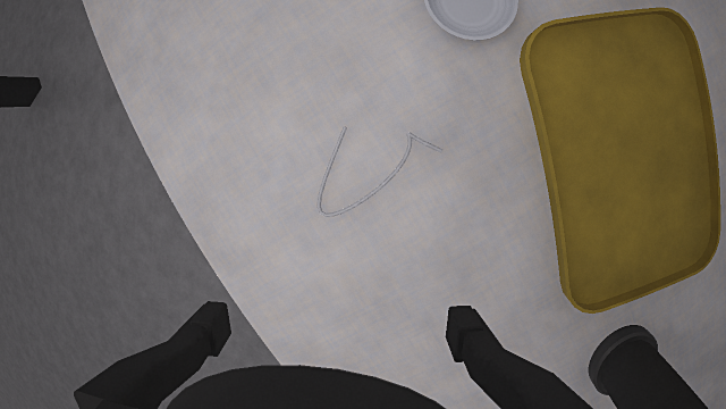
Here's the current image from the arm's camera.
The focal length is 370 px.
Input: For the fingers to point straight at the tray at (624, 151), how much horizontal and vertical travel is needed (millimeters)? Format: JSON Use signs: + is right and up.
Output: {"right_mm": 260, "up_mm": 57}
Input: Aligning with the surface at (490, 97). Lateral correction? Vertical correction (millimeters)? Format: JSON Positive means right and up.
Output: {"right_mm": 122, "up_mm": 97}
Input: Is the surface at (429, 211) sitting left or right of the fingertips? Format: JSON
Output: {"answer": "right"}
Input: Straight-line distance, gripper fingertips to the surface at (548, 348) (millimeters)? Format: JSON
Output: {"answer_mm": 321}
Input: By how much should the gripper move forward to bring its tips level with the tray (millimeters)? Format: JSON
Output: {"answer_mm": 178}
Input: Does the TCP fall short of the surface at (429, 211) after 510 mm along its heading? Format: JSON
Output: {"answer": false}
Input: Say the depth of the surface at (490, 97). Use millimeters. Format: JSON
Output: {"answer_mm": 302}
